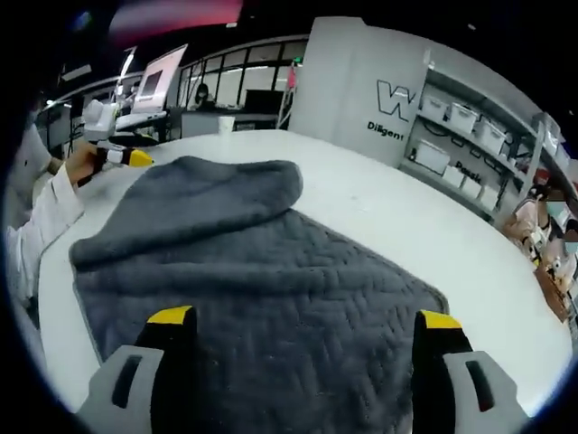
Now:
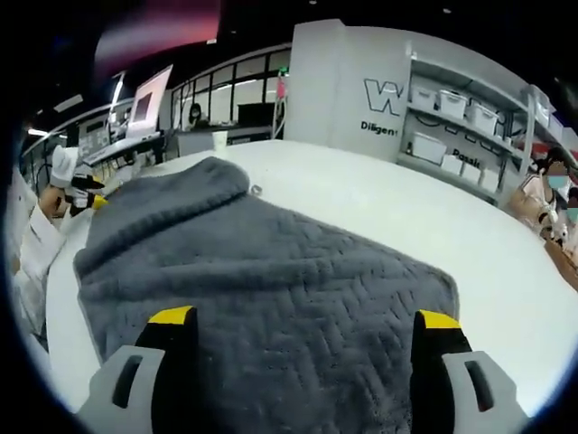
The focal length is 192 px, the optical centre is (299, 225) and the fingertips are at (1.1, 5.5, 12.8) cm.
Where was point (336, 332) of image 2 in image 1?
[336, 341]
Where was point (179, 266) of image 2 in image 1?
[183, 263]
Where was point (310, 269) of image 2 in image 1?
[316, 280]
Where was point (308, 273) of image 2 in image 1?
[314, 283]
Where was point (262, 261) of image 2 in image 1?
[268, 266]
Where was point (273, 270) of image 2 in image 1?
[279, 277]
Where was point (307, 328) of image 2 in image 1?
[310, 336]
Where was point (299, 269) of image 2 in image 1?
[305, 278]
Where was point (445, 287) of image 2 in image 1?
[439, 307]
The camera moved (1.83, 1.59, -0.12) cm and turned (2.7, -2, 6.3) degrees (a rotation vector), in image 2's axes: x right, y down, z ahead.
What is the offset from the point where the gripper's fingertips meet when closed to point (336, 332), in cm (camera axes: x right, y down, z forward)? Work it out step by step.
Match in image 1: (336, 341)
Lens distortion: too large to triangulate
Depth ≈ 13.5 cm
Right of the camera ≈ 3.0 cm
Down from the camera ≈ 8.5 cm
Offset = (right, down, depth) − fingertips = (3.0, 8.5, 13.5) − (1.1, 5.5, 12.8) = (1.9, 3.0, 0.7) cm
Between the fingers? no
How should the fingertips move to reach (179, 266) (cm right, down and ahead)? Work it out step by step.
Match in image 1: (183, 263)
Lens distortion: significant, but it mostly cancels in the depth
Without the rotation = (183, 263) rotated by (-2.7, 2, -6.3) degrees = (196, 284)
Disparity in y = 284 − 266 = 18 px
Pixels from centre = 284 − 225 = 59 px
Depth = (focal length × move down − pixels from centre × move ahead) / disparity = (192 × 1.59 − 59 × (-0.12)) / 18 = (305.28 − (-7.08)) / 18 = 312.36 / 18 = 17.4 cm
Right of the camera ≈ -12.9 cm
Down from the camera ≈ 4.3 cm
Offset = (right, down, depth) − fingertips = (-12.9, 4.3, 17.4) − (1.1, 5.5, 12.8) = (-14.0, -1.2, 4.6) cm
Between the fingers? no
